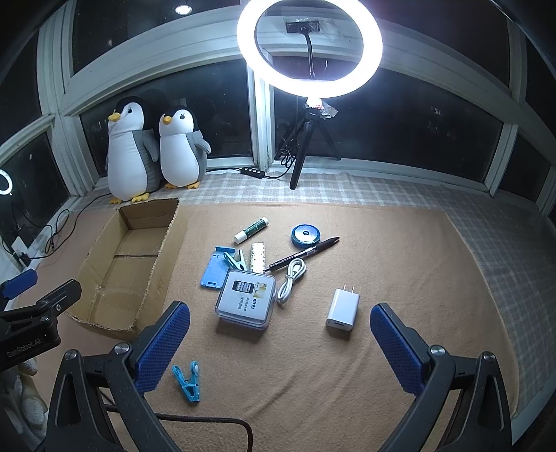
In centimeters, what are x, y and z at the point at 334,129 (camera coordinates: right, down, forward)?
(15.1, -30.6, 51.8)

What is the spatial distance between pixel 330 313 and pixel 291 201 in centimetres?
27.7

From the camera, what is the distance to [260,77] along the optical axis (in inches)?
13.84

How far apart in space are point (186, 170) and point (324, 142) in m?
0.380

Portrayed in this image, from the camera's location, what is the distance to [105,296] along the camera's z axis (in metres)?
0.278

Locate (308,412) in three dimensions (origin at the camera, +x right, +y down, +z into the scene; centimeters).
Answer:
(3.3, 19.4, 18.4)

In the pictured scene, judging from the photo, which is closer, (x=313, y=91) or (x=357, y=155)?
(x=313, y=91)

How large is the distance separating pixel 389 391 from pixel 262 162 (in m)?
0.562

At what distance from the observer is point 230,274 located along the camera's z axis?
28.5cm

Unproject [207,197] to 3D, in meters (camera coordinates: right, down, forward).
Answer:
(-0.170, -0.104, 0.486)

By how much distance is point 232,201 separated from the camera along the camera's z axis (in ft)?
1.538

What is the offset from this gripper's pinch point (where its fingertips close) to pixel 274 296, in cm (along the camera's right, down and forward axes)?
(-0.7, 3.6, 14.3)

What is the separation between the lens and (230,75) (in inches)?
16.39

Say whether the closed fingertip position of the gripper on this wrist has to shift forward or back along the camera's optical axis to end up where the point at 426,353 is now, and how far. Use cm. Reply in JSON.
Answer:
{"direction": "back", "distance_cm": 6.8}

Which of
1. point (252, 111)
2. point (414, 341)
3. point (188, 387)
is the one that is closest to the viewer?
point (414, 341)

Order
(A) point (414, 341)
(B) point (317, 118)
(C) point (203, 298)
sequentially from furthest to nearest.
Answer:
(B) point (317, 118)
(C) point (203, 298)
(A) point (414, 341)

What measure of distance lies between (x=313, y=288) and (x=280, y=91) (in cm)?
45.8

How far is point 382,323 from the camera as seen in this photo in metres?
0.091

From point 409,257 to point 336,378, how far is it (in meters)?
0.250

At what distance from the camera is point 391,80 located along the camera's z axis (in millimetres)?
392

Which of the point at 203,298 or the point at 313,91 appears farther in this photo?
the point at 313,91

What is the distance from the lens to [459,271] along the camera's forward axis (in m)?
0.306

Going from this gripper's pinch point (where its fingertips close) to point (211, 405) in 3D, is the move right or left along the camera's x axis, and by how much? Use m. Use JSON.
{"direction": "left", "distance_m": 0.081}

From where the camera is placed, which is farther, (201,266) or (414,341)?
(201,266)

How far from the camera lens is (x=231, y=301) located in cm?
26.3

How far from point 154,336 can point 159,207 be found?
14.59 inches

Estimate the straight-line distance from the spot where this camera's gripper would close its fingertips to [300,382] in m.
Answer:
0.155
